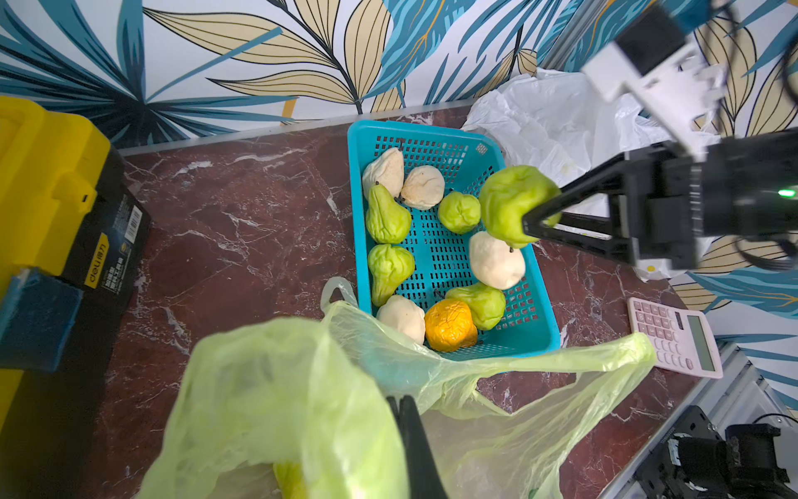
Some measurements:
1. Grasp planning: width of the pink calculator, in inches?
6 inches
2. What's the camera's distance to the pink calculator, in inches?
21 inches
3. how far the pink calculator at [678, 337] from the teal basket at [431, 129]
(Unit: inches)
24 inches
